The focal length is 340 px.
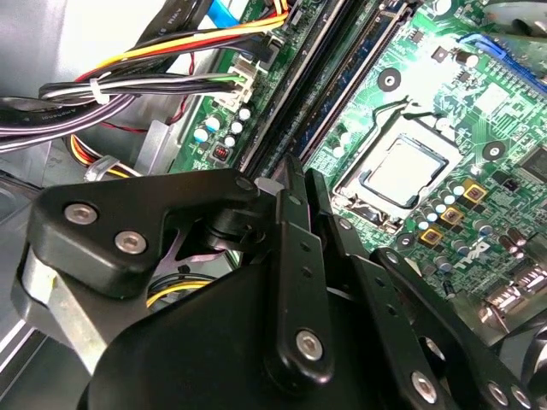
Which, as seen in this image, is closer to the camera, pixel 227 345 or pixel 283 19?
pixel 227 345

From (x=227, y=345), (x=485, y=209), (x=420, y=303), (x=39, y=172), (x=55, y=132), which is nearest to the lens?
(x=227, y=345)

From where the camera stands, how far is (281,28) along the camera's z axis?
0.159m

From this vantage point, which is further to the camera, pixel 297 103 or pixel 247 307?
pixel 297 103

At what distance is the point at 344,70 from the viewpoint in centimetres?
16.8

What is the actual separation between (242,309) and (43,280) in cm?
4.5

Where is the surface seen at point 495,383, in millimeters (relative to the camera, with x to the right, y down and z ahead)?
(55, 45, 82)

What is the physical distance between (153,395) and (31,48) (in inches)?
8.69

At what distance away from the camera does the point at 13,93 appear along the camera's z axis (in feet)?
0.679

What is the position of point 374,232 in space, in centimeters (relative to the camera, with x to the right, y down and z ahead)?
(6.7, 2.0, 22.3)

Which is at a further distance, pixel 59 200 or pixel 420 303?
pixel 420 303

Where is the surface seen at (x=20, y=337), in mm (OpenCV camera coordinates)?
(-117, 63, 155)

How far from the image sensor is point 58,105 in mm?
131

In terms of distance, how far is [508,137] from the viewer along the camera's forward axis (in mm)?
185

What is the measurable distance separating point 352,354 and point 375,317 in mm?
10

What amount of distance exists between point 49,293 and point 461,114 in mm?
197

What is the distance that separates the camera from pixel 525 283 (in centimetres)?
22.9

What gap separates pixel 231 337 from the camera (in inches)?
2.62

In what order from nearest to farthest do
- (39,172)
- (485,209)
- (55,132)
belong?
(55,132) → (39,172) → (485,209)

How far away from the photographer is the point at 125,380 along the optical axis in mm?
52

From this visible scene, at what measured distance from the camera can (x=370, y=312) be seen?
8.3 cm

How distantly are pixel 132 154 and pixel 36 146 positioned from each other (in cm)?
6.5

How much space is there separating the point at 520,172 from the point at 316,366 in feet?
0.649
